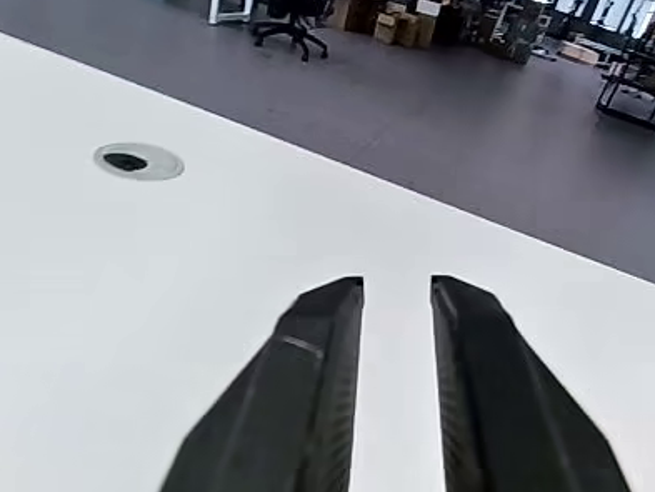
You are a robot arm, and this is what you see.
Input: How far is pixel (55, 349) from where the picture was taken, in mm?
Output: 251
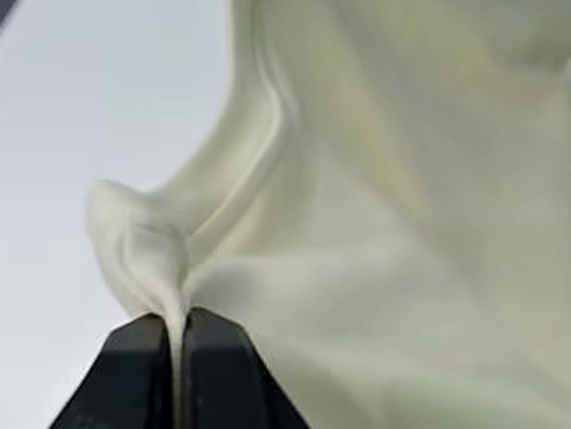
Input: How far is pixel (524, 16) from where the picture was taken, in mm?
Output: 276
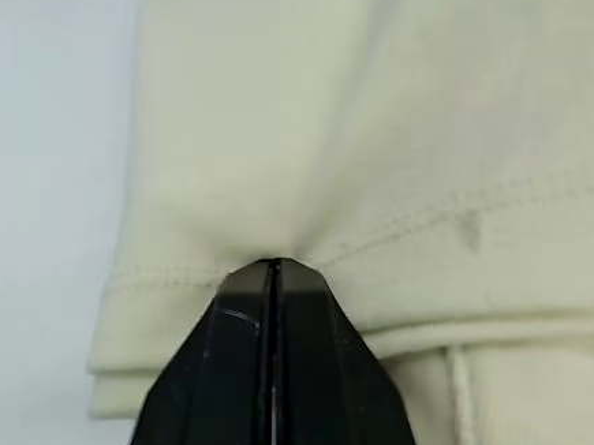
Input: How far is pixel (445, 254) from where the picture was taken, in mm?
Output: 77
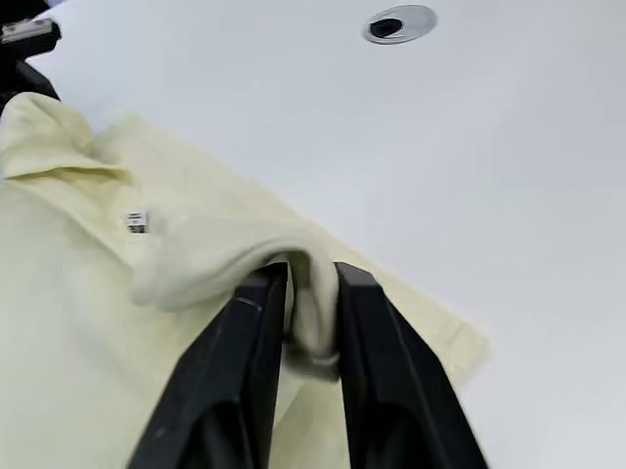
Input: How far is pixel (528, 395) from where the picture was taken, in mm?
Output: 123
